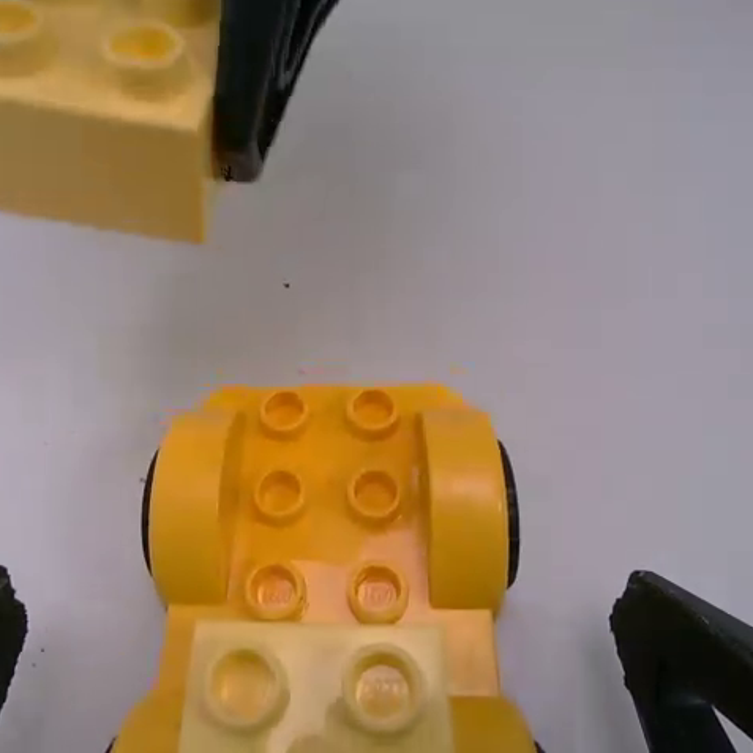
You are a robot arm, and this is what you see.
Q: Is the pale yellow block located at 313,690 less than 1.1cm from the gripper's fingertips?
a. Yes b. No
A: b
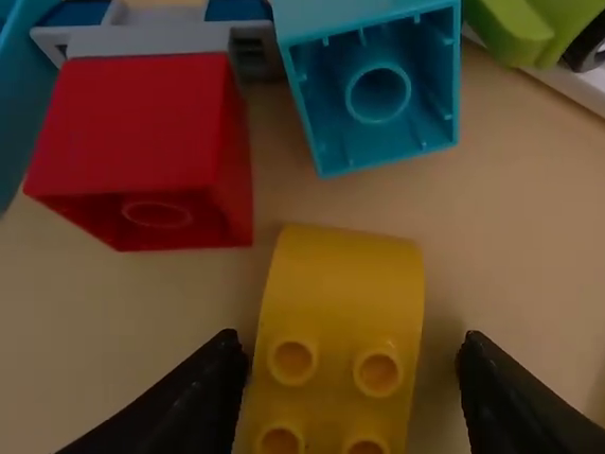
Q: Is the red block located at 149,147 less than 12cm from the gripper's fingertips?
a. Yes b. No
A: a
